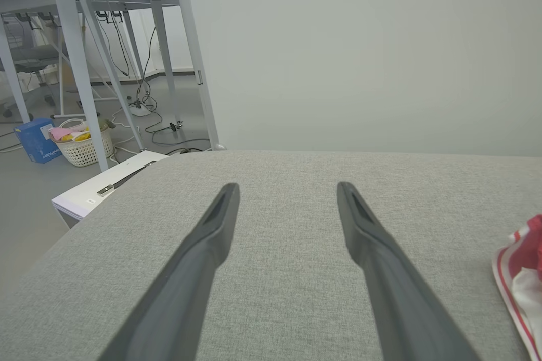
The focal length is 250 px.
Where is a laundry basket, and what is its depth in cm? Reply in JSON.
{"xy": [78, 151], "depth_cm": 120.7}
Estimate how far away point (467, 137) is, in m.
0.584
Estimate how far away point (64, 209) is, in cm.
68.2
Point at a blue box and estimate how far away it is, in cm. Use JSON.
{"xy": [42, 151], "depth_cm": 130.6}
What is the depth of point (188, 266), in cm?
6.6
